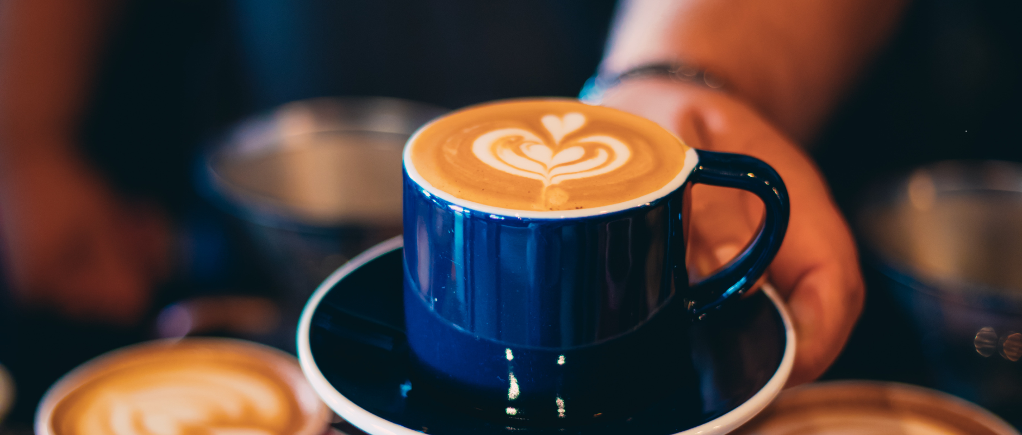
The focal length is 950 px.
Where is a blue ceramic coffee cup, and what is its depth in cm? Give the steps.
Position in the image: (566, 294)
Opposite edges: (407, 328), (778, 248)
Size in pixels = √((778 - 407)² + (328 - 248)²) = 380 px
Real size ≈ 10.7 cm
Depth = focal length · real size / size in pixels = 950 · 10.7 / 380 = 26.8 cm
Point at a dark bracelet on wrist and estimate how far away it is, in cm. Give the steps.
Position in the image: (647, 72)
Opposite edges: (583, 86), (720, 78)
Size in pixels = √((720 - 583)² + (86 - 78)²) = 137 px
Real size ≈ 6.1 cm
Depth = focal length · real size / size in pixels = 950 · 6.1 / 137 = 42.3 cm
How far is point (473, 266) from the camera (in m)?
0.258
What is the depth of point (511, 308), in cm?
25.9
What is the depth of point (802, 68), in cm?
50.9
